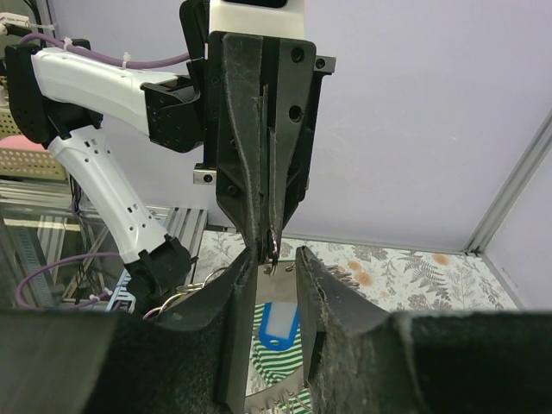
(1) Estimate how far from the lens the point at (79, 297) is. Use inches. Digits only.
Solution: 23
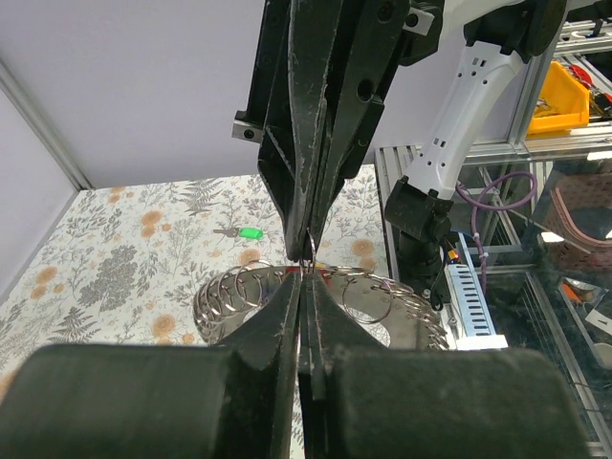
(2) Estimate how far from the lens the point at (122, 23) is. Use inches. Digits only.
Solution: 26
